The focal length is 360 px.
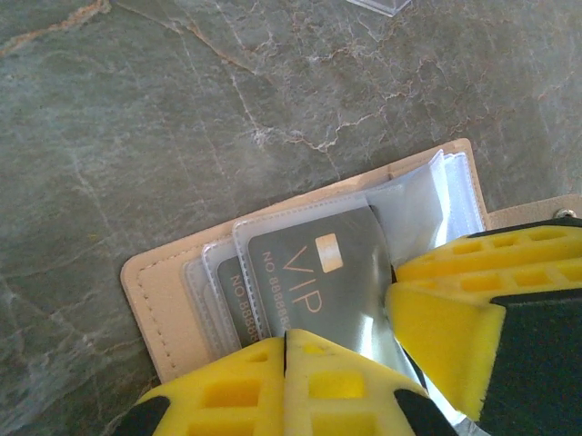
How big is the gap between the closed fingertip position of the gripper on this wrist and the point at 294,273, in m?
0.021

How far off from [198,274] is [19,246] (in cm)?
3.8

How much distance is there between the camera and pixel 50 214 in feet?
0.251

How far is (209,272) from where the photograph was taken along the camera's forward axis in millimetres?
92

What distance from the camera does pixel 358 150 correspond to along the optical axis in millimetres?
136

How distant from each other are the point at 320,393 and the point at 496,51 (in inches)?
9.37

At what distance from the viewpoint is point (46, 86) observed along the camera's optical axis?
7.8cm

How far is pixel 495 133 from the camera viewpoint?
206 millimetres

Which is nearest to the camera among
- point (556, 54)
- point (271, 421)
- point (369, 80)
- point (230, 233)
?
point (271, 421)

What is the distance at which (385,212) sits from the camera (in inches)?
5.15

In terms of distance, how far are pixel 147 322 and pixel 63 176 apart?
3.8 centimetres

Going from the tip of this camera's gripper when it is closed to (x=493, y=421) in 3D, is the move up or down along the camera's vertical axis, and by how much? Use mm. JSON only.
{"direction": "down", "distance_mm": 18}

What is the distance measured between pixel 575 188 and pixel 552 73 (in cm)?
9.2

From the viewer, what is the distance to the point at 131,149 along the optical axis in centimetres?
8.7

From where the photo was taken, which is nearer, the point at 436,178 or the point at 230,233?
the point at 230,233

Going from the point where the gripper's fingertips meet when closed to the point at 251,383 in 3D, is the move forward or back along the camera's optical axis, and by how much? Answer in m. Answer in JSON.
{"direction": "back", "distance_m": 0.023}

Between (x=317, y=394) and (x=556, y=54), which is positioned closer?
(x=317, y=394)

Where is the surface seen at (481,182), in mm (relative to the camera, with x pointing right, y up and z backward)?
(104, 20, -190)

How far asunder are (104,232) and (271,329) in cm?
4.9

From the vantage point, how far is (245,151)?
0.350 feet

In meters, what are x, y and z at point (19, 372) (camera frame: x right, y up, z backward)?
(-0.053, -0.031, -0.071)

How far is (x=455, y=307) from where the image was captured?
9.5 cm

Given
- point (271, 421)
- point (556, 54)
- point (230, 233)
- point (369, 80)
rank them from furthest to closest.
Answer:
1. point (556, 54)
2. point (369, 80)
3. point (230, 233)
4. point (271, 421)

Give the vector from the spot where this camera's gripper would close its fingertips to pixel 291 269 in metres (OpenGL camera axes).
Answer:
(0.000, 0.020, -0.010)

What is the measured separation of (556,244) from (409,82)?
0.298 ft

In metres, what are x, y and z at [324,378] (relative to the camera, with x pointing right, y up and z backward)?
(0.007, -0.031, -0.069)

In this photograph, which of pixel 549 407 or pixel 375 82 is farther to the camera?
pixel 375 82
